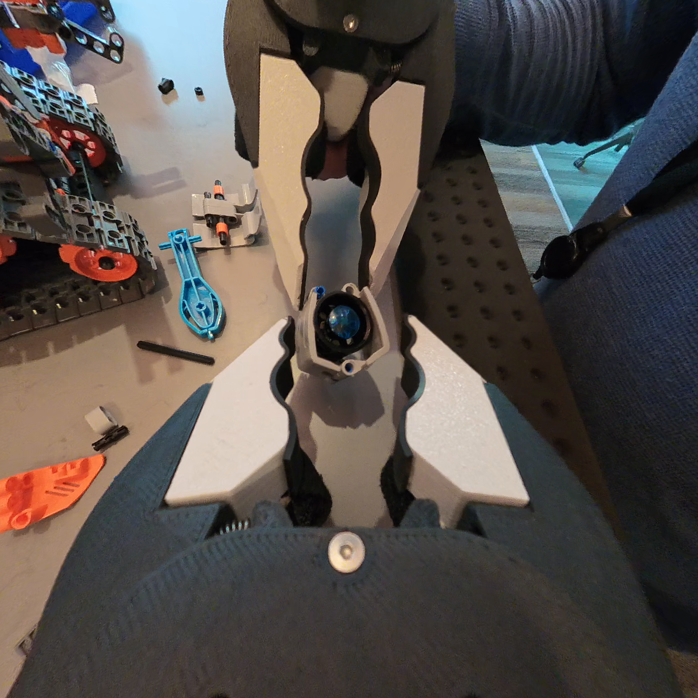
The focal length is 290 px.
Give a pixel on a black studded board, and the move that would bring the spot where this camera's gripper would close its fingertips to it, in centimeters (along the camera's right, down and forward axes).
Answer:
(472, 264), offset (9.0, -4.7, 6.3)

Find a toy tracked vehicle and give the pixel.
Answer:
(64, 211)

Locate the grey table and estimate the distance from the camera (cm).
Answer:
[170, 132], 26.8 cm

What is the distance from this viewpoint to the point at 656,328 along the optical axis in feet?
0.492

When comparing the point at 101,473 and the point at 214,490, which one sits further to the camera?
the point at 101,473

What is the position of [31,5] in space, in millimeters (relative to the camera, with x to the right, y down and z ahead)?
(-169, -182, 156)

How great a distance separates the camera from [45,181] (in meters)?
0.120

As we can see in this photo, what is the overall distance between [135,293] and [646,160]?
0.324 metres

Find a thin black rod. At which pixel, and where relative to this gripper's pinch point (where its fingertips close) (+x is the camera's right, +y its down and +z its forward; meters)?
(175, 353), offset (-0.107, 0.018, 0.029)

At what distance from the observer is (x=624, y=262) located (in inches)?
6.72

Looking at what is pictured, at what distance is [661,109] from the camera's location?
167 mm

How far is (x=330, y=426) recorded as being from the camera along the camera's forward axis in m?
0.177

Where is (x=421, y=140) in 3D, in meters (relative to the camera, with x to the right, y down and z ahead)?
(0.033, -0.094, 0.132)

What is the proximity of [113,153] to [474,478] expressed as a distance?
0.318 metres

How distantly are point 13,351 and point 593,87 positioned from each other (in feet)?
1.471

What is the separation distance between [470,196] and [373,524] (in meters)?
0.255

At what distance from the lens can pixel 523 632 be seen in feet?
0.134

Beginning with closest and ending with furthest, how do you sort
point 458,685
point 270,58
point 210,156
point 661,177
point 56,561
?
1. point 458,685
2. point 270,58
3. point 56,561
4. point 661,177
5. point 210,156

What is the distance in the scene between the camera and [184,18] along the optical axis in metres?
0.352

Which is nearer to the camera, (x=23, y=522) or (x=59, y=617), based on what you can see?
(x=59, y=617)

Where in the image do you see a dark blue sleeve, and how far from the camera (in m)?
[566,75], 0.223 m

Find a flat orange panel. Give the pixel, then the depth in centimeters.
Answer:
(45, 487), 14.7 centimeters

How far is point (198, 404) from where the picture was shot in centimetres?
8.4
